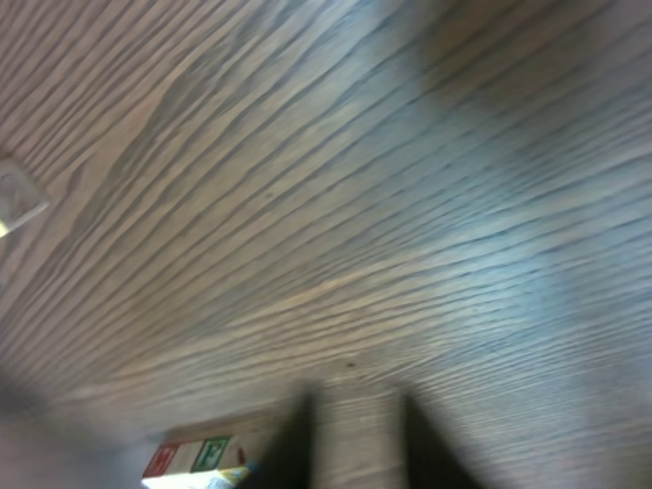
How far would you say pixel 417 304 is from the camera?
23.1cm

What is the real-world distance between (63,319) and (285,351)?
0.540 ft

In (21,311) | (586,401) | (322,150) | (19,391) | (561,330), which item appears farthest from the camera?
(19,391)

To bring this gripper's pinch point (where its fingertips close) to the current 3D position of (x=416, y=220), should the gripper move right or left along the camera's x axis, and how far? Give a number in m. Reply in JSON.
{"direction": "right", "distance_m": 0.035}

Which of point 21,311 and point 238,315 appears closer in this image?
point 238,315

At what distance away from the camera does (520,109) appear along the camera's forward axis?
161 mm

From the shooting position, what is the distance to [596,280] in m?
0.195

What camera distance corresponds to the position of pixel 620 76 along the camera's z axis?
0.145 m

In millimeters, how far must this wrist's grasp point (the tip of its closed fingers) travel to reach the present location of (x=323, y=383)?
205

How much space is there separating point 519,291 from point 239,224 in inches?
5.66

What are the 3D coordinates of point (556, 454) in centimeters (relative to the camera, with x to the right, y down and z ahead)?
(15.1, 13.8, 27.7)

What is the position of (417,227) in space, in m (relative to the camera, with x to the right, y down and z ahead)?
(0.043, -0.008, 0.203)

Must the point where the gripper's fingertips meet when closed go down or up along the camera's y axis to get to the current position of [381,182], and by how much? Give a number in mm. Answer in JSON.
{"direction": "up", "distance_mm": 62}

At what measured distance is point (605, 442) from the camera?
25.8 centimetres

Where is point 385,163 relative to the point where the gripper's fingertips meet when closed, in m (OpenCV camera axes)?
(0.019, -0.069, 0.094)

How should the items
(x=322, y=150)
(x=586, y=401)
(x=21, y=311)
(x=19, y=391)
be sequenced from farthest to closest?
(x=19, y=391)
(x=21, y=311)
(x=586, y=401)
(x=322, y=150)

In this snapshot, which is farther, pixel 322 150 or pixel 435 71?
pixel 322 150

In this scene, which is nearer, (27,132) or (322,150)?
(322,150)

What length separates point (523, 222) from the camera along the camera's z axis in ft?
0.613

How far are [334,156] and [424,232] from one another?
0.055 metres

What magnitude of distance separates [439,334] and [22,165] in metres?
0.241

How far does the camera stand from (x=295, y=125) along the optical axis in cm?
18.9

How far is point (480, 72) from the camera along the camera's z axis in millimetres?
157

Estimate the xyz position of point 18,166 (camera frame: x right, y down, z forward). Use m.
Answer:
(-0.161, -0.041, 0.242)

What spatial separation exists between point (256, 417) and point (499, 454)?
0.177 meters

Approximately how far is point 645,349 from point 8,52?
333mm

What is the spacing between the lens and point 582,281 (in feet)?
0.648
